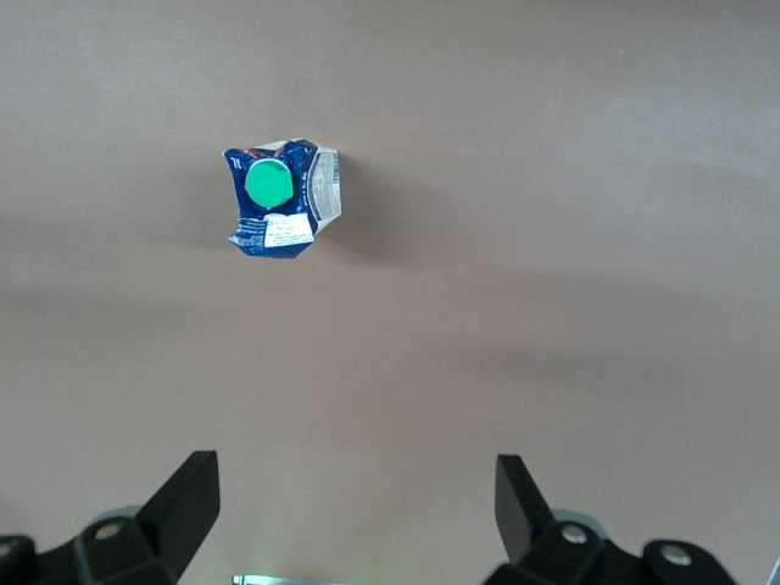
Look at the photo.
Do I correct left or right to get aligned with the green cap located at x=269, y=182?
left
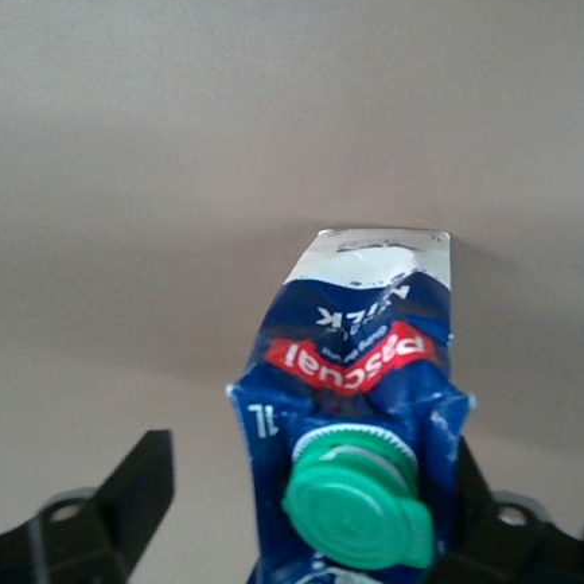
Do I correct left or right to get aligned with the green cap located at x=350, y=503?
right
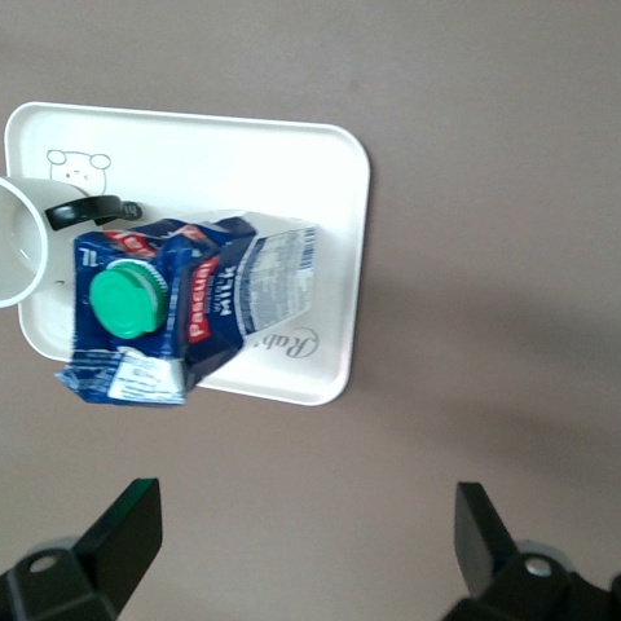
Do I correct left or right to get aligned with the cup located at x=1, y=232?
left
